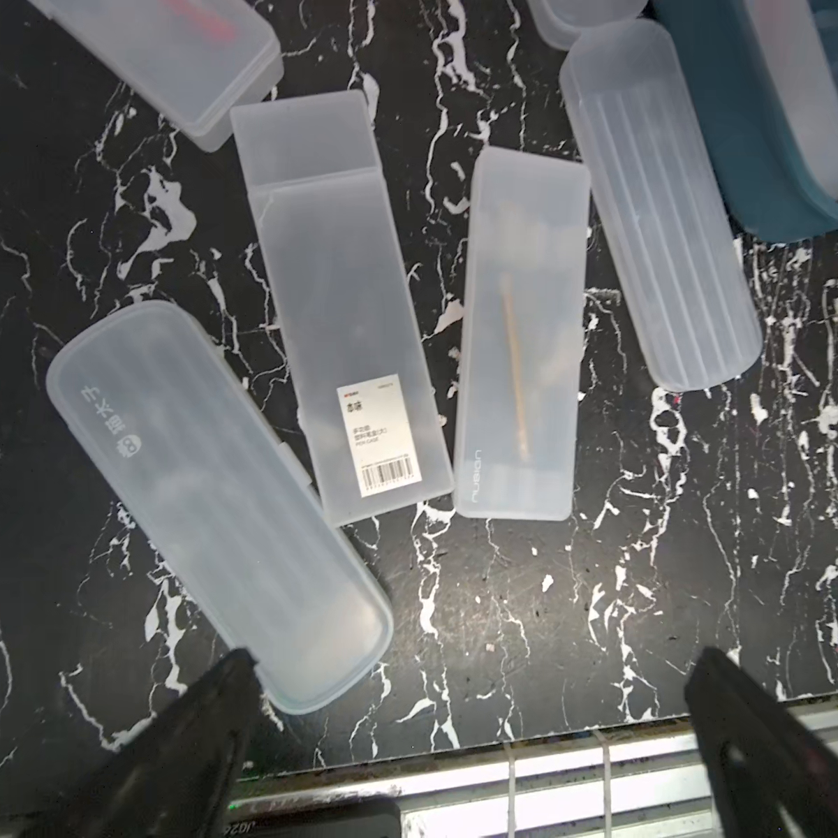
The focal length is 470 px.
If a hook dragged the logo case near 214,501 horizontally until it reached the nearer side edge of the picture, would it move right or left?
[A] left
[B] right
A
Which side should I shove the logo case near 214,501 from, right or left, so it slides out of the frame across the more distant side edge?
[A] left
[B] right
A
